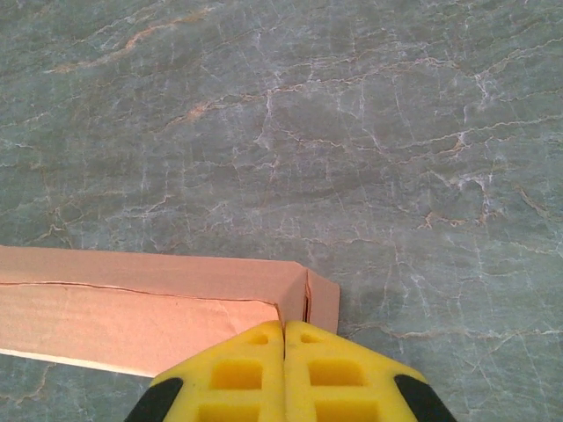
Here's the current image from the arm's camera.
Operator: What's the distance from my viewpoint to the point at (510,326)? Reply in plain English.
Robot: 185 millimetres, roughly.
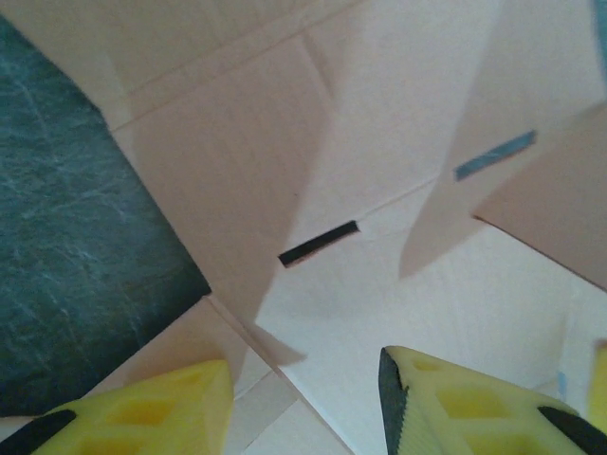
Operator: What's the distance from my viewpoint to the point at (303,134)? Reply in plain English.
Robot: 87 millimetres, roughly.
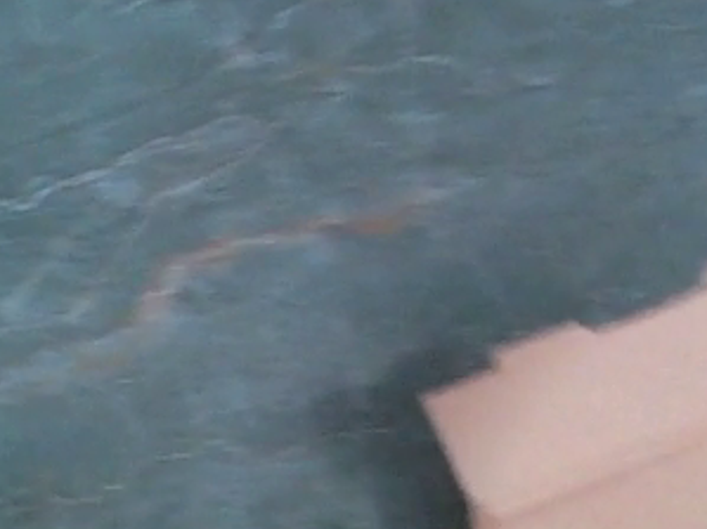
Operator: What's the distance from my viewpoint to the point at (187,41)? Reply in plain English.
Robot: 240 millimetres, roughly.
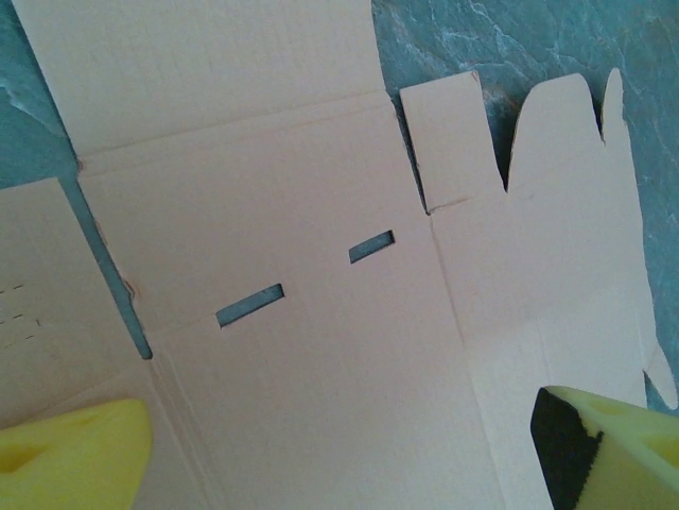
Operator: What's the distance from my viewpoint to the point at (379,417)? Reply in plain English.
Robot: 140 millimetres, roughly.
